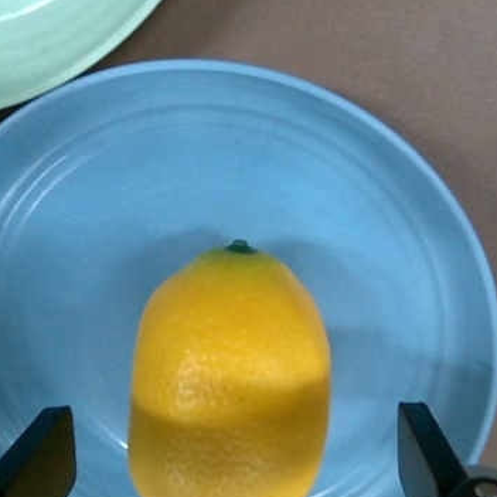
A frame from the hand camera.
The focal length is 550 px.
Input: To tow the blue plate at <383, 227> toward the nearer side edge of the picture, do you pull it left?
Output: no
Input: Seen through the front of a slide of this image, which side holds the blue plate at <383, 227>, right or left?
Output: right
